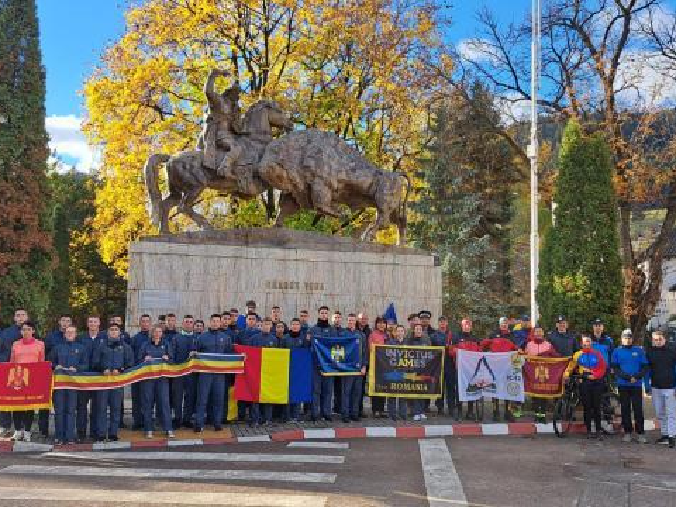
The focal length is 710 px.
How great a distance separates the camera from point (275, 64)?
81.4 ft

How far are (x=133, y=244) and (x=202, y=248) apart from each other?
1.31 meters

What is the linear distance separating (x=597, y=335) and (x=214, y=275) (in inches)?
282

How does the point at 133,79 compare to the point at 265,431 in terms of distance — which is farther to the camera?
the point at 133,79

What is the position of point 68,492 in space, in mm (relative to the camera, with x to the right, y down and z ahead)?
(-2621, 2320, 6919)

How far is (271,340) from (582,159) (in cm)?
820

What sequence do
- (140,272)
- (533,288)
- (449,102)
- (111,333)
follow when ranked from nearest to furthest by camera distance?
(111,333) < (140,272) < (533,288) < (449,102)

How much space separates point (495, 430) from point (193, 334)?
4.99 meters

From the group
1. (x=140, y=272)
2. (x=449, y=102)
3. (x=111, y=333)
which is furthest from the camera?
(x=449, y=102)

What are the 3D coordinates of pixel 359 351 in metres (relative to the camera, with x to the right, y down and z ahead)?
(0.37, 1.64, 11.91)

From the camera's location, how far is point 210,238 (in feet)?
46.6

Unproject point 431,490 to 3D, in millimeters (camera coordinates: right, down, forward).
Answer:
(949, 2405, 7209)

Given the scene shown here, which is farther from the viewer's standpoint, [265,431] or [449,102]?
[449,102]

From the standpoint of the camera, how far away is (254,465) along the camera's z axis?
847 centimetres

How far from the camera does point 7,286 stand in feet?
76.0

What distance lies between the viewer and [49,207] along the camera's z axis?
2522cm

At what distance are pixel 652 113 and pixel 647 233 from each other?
18.7m

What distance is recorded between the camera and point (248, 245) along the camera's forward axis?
14.4 metres

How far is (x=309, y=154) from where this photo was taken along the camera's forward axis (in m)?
14.8

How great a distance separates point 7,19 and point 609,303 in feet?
70.0

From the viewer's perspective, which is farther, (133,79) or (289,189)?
(133,79)

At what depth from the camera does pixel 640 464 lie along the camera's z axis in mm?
8953

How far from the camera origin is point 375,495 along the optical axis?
275 inches
